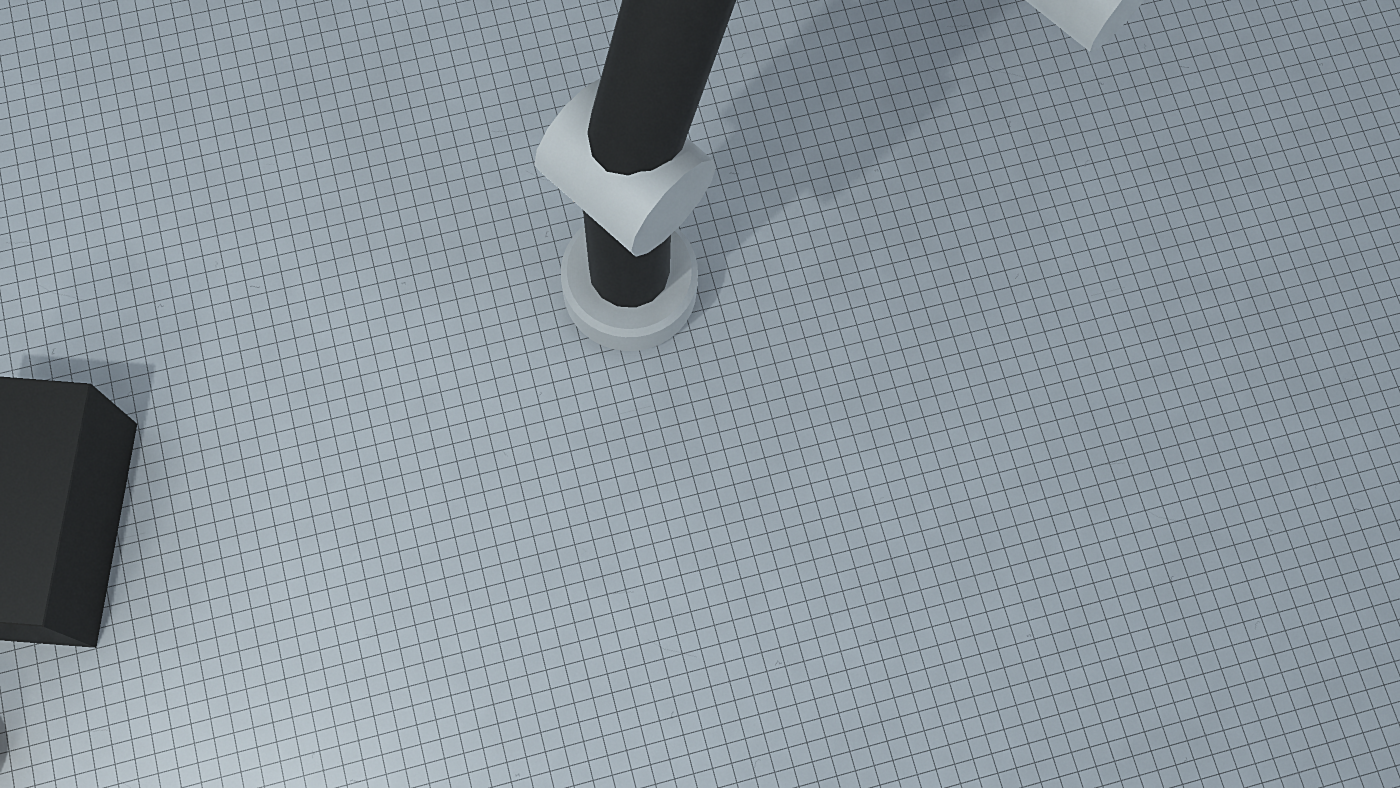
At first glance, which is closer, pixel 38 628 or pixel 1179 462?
pixel 38 628

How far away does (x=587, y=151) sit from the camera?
80.5 cm

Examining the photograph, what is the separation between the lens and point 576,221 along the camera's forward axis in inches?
40.29

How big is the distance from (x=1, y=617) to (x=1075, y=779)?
2.009 ft

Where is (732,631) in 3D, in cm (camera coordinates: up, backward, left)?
(-14.3, -95.0, -2.0)

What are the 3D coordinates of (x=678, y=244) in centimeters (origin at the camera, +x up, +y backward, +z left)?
(9.3, -98.3, 1.3)

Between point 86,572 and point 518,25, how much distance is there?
0.45m

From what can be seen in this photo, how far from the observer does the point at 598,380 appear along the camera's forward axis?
3.258 ft

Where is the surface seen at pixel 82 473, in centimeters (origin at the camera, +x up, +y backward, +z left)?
(-4.5, -89.2, 34.8)

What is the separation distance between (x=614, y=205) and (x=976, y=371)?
11.99 inches

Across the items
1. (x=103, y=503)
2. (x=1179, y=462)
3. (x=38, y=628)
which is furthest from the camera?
(x=1179, y=462)

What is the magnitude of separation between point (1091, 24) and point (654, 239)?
0.25 metres

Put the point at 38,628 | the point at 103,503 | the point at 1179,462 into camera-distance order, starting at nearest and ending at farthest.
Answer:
the point at 38,628, the point at 103,503, the point at 1179,462

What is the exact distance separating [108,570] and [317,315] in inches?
7.82

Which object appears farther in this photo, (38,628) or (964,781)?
(964,781)

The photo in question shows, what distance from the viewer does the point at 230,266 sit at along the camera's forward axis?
3.306 ft

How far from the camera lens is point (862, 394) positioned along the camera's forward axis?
0.99m

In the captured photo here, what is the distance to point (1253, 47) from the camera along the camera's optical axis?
1075 millimetres

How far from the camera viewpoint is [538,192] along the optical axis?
1.03 m

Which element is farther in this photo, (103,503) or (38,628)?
(103,503)

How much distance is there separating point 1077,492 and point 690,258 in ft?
0.92

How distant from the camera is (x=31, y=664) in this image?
36.71 inches

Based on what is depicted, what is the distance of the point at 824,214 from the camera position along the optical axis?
3.379 feet
